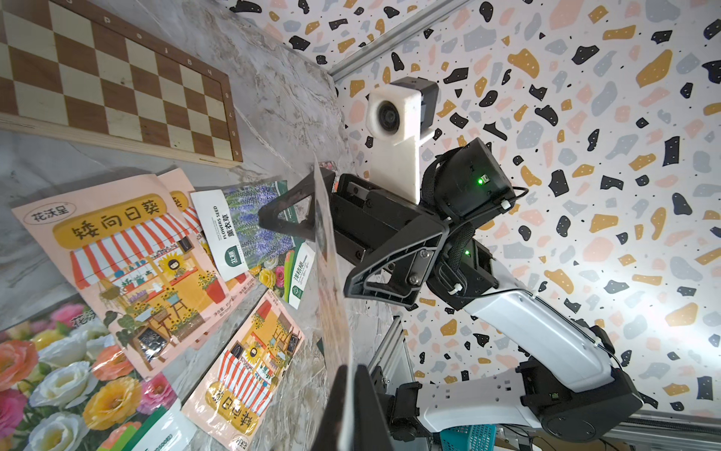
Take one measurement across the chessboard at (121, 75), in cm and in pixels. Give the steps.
True size ≈ 12.6 cm
Endpoints: (109, 147), (130, 24)
Apparent size = √((130 - 109)² + (147 - 24)²) = 125 px
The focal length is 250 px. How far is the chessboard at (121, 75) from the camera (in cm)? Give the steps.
Distance from the camera = focal length · true size / apparent size = 250 · 12.6 / 125 = 25.2 cm
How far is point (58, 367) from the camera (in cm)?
20.0
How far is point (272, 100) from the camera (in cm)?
47.9
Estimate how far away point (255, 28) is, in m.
0.479
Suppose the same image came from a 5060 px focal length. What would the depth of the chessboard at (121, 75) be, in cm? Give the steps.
Distance from the camera = focal length · true size / apparent size = 5060 · 12.6 / 125 = 510.0 cm
